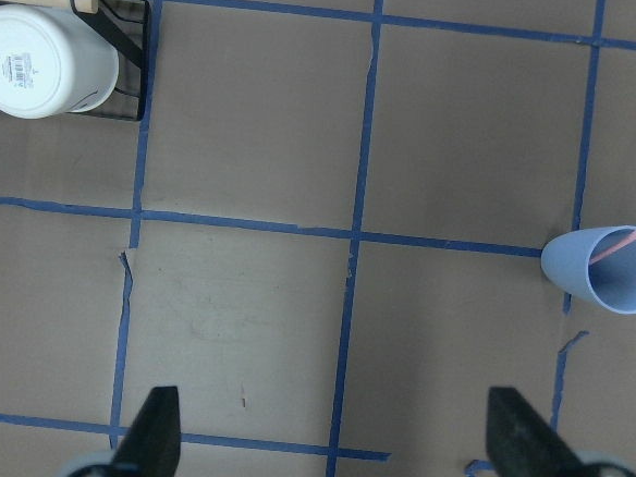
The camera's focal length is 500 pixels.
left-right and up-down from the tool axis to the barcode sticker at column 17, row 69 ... Left 0.229 m; up 0.147 m.
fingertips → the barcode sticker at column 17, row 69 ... 0.372 m.
